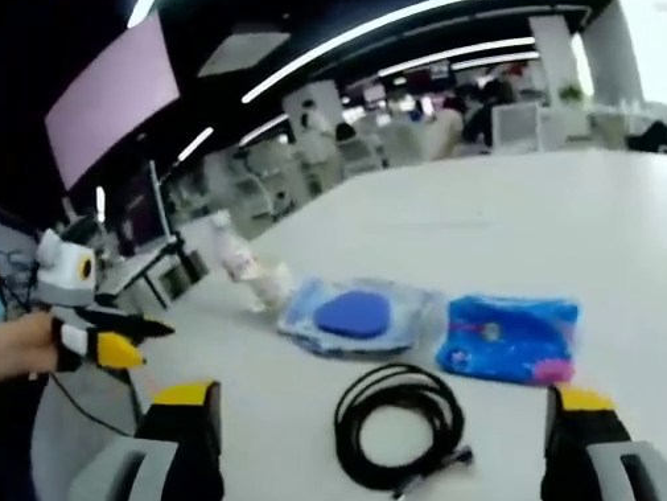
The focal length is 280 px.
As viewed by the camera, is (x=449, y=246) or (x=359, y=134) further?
(x=359, y=134)

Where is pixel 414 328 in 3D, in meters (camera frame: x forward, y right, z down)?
(0.276, 0.083, 0.082)

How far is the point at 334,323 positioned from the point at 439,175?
0.687 metres

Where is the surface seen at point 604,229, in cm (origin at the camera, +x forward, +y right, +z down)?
(28.4, 41.7, -4.2)

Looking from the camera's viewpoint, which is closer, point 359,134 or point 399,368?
point 399,368

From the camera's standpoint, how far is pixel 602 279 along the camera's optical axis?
216 millimetres

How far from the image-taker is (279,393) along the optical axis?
28.5 cm

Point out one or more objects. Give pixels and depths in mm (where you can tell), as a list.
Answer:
- coiled black cable (400, 424)
- blue patterned pouch (511, 335): 213 mm

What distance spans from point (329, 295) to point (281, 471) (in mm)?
255

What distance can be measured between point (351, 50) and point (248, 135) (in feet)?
8.043

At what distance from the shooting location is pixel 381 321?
0.315 metres

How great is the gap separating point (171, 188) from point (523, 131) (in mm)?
5195

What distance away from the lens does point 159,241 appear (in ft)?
2.502

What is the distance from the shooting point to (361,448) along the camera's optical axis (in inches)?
7.44

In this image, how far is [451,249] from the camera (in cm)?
42.0

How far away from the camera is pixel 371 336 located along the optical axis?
0.306 meters

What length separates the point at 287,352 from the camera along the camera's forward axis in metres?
0.346
